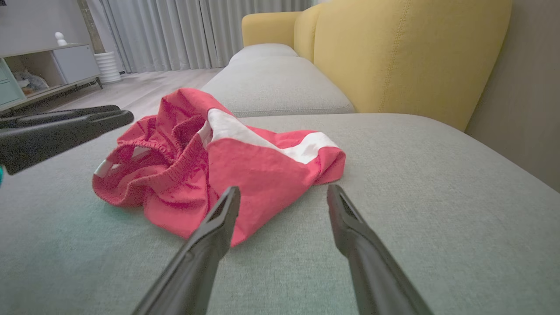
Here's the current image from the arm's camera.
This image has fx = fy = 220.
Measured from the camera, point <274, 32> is 244.2 centimetres away.
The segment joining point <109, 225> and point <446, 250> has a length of 32.0 centimetres.
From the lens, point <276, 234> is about 20.3 centimetres away.
